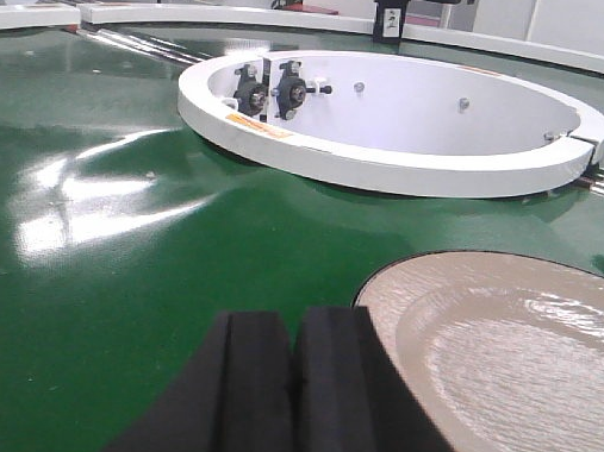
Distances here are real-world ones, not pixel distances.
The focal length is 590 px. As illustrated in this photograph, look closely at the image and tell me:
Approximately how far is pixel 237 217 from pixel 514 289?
232 millimetres

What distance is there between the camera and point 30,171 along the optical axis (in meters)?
0.541

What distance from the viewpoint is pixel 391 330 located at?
341 mm

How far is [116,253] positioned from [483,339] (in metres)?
0.259

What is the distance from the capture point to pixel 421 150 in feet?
3.609

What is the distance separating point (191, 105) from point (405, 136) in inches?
21.24

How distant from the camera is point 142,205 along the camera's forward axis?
0.505 m

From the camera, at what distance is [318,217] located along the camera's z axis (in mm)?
522

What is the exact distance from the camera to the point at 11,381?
0.307 m

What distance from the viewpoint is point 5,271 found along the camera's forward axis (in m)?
0.393

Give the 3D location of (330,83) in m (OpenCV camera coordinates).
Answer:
(0.052, -0.257, 1.055)

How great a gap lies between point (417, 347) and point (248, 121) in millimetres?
364

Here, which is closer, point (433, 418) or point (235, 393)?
point (235, 393)

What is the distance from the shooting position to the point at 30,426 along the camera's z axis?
11.14 inches

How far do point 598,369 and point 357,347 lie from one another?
0.291 m

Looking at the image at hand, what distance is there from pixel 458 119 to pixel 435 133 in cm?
4.7

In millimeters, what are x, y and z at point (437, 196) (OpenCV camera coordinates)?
(134, -29, 584)

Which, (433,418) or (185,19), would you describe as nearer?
(433,418)

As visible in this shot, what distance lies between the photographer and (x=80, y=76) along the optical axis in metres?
0.861

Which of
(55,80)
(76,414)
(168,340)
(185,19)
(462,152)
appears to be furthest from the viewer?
(185,19)

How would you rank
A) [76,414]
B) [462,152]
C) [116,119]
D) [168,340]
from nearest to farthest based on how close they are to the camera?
1. [76,414]
2. [168,340]
3. [116,119]
4. [462,152]

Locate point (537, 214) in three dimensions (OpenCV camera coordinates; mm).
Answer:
(233, -11, 589)
